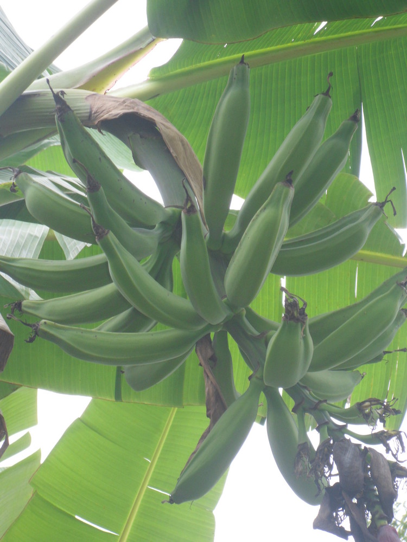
<question>Before I do anything, I need to know how wide the green banana @ column 226, row 151 is. Report lengths in mm. Roughly is fine. Reply in plain English.</question>
<answer>Side to side, the width of the green banana @ column 226, row 151 is about 39 mm.</answer>
